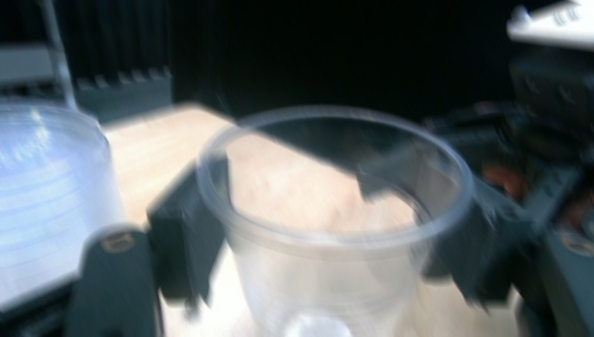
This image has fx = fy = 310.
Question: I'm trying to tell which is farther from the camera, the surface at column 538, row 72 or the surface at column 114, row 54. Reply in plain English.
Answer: The surface at column 114, row 54 is farther.

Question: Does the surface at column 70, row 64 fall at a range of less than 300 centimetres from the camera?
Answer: Yes

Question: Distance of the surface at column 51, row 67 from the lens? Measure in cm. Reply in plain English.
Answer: Its depth is about 137.8 centimetres.

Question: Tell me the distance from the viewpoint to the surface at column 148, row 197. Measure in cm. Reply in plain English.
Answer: Looks like 34.0 centimetres.

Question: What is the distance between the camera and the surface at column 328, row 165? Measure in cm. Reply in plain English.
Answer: 11.8 centimetres from the camera.

